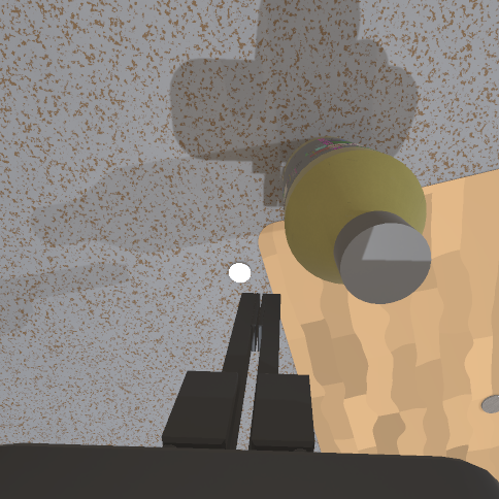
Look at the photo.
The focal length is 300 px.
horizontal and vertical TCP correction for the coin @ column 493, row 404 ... right by 23 cm; down by 19 cm
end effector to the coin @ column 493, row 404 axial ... 9 cm
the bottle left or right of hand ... right
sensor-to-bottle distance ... 9 cm
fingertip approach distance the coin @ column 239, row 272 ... 8 cm
